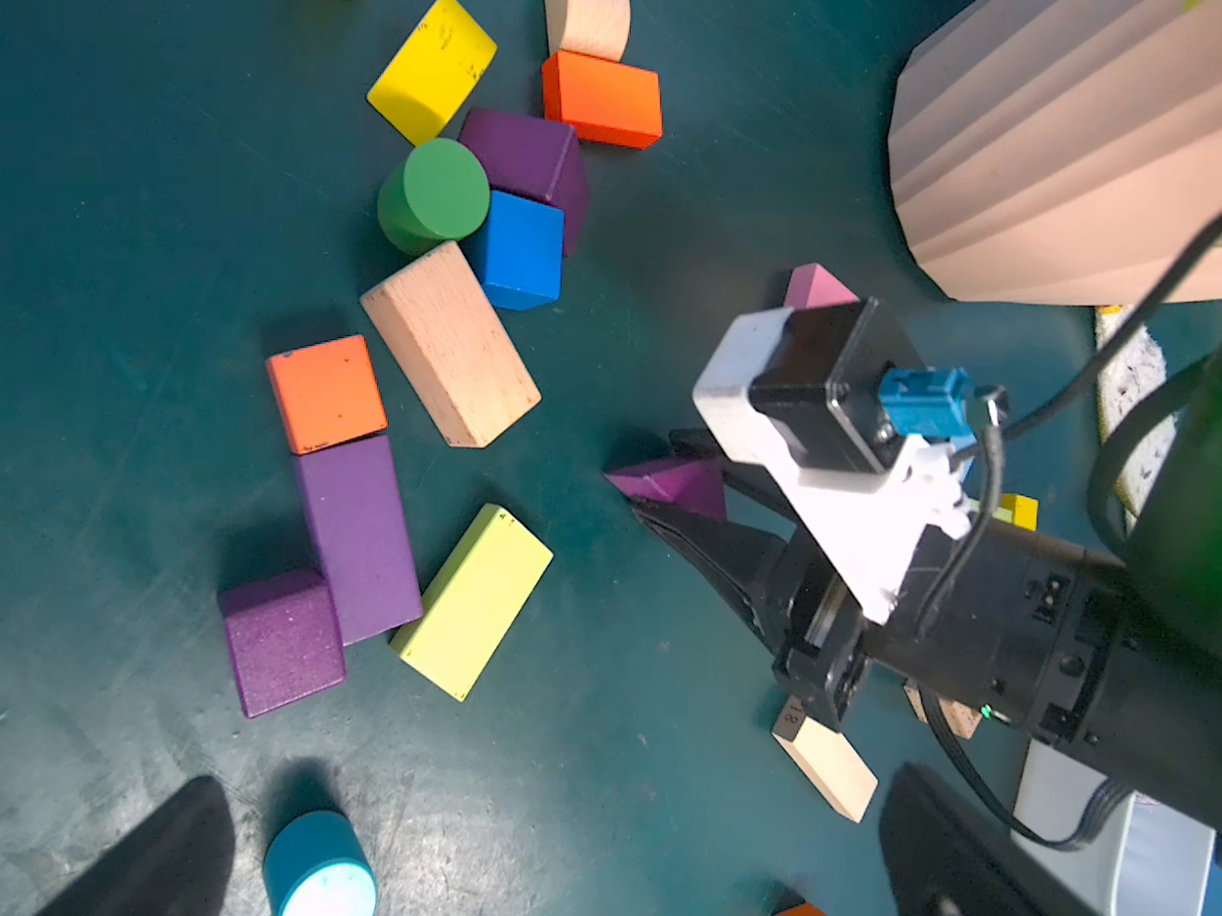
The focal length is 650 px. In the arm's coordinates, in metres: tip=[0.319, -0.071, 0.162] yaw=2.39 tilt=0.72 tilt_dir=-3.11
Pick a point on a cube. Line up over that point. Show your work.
Cube: pixel (281, 639)
Spot straight below the gripper: (338, 599)
Offset right in the image ~ -0.017 m
Offset up in the image ~ -0.009 m
Image right, in the arm's axes = (cos(yaw), sin(yaw)) = (cos(2.39), sin(2.39)) = (-0.731, 0.683)
Image up, in the arm's axes = (-sin(yaw), cos(yaw)) = (-0.683, -0.731)
Move = offset right * image right + offset up * image up = -0.017 * (-0.731, 0.683) + (-0.009) * (-0.683, -0.731) = (0.019, -0.005) m
New position = tip + move = (0.319, -0.071) + (0.019, -0.005) = (0.338, -0.076) m
Distance to move = sqrt(0.019**2 + (-0.005)**2) = 0.01965 m
Lined up to begin with (within 0.02 m)? 0.01965 < 0.02, so yes
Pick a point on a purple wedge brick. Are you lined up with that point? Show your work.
Purple wedge brick: pixel (673, 482)
Spot straight below the gripper: (338, 599)
Offset right in the image ~ 0.132 m
Offset up in the image ~ 0.027 m
Image right, in the arm's axes = (cos(yaw), sin(yaw)) = (cos(2.39), sin(2.39)) = (-0.731, 0.683)
Image up, in the arm's axes = (-sin(yaw), cos(yaw)) = (-0.683, -0.731)
Move = offset right * image right + offset up * image up = 0.132 * (-0.731, 0.683) + 0.027 * (-0.683, -0.731) = (-0.115, 0.070) m
New position = tip + move = (0.319, -0.071) + (-0.115, 0.070) = (0.204, -0.001) m
Distance to move = sqrt((-0.115)**2 + 0.070**2) = 0.135 m
Lined up (within 0.02 m)? 0.135 >= 0.02, so no
